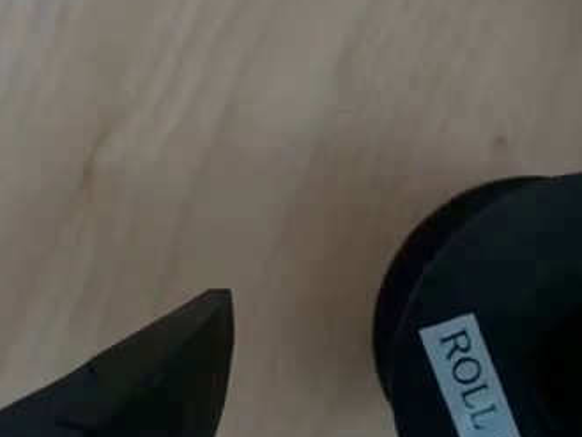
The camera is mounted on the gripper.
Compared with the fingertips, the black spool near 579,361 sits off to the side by 0.03 m right.
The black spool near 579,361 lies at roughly 0.09 m from the camera.
